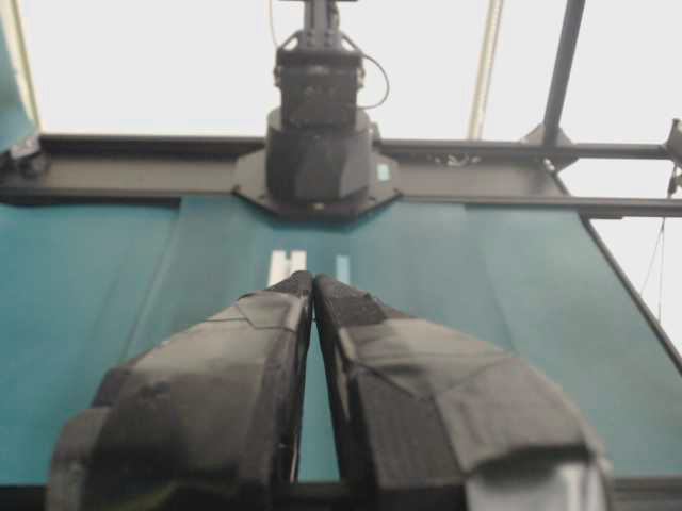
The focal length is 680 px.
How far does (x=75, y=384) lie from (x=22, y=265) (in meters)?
0.16

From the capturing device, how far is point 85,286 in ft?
1.85

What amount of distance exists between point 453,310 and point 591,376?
11.6cm

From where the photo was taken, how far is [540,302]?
1.928ft

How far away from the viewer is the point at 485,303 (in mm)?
566

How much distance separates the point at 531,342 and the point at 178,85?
675 mm

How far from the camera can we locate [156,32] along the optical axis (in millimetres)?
961

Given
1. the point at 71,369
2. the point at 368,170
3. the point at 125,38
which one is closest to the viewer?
the point at 71,369

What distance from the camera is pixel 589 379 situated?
0.51 metres

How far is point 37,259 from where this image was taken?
1.950 ft

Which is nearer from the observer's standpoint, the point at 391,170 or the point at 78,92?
the point at 391,170

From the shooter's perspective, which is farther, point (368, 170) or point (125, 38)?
point (125, 38)

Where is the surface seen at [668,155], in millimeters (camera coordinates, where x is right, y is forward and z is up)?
(407, 807, 114)

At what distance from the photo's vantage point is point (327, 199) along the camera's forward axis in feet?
2.12

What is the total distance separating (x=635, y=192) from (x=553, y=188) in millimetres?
143

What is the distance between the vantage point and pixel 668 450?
45.0cm

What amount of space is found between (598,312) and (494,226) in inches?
5.91

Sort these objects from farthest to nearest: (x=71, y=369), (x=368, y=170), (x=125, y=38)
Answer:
(x=125, y=38)
(x=368, y=170)
(x=71, y=369)

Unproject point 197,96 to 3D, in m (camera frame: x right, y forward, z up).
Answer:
(-0.194, 1.006, 0.230)

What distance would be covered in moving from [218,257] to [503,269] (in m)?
0.26

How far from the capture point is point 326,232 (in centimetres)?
63.7

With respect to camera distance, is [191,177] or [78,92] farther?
[78,92]

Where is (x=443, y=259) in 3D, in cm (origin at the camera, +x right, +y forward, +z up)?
(10.4, 61.3, -0.7)
